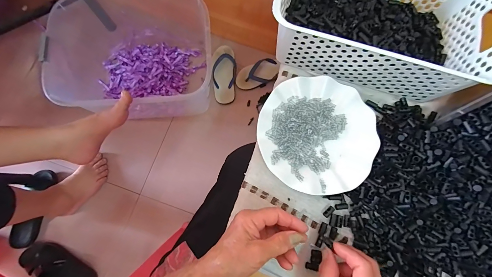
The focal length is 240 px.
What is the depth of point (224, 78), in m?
0.895
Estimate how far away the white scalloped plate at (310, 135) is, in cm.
37.3
